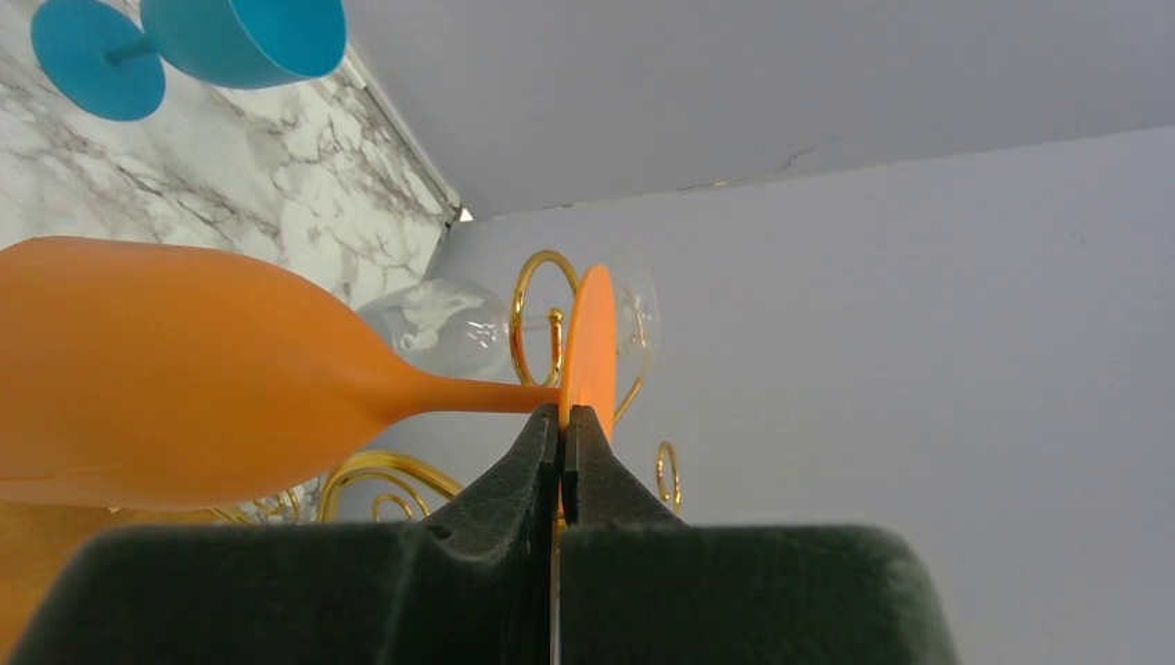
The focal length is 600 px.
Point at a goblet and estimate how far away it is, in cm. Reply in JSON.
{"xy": [239, 42], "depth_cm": 30.3}
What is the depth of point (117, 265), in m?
0.16
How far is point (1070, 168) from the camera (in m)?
0.53
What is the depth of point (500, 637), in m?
0.06
